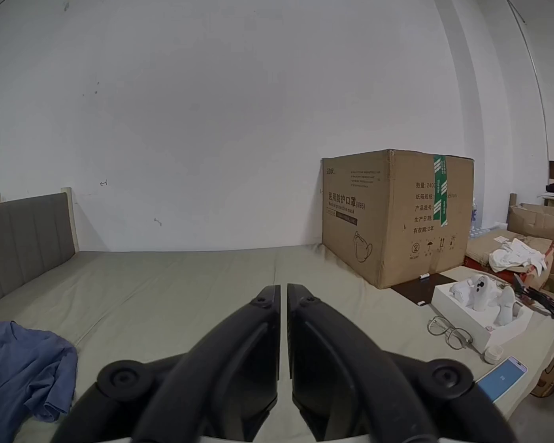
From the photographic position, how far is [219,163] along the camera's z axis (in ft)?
3.68

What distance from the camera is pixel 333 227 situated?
1.14 metres

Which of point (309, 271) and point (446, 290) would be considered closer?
point (446, 290)

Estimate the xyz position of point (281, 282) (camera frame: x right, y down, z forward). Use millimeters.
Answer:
(17, 232, 839)

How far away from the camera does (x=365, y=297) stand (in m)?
0.69

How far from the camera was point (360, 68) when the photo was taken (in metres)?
1.14

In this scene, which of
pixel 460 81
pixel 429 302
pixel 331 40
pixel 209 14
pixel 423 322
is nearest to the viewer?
pixel 423 322

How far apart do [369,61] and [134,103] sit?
1.48 meters

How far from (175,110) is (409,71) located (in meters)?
1.62

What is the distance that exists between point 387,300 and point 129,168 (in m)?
1.34

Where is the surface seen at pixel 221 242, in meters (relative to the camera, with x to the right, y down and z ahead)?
(-0.306, 0.119, 1.209)

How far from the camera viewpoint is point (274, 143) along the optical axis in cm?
115.6

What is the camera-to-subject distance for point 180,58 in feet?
3.10

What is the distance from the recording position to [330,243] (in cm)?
119.7

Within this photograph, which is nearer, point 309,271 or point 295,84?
point 309,271

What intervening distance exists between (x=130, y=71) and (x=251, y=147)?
0.87 meters

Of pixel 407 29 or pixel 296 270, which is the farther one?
pixel 407 29

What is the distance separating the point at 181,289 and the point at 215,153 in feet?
2.29

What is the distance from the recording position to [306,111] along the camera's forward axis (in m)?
1.15

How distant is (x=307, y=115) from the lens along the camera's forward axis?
115.4 cm

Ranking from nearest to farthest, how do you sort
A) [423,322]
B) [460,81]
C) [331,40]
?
[423,322], [331,40], [460,81]

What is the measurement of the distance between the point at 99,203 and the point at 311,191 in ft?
4.06

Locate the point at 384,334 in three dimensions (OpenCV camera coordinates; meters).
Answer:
(0.276, 0.304, 0.502)
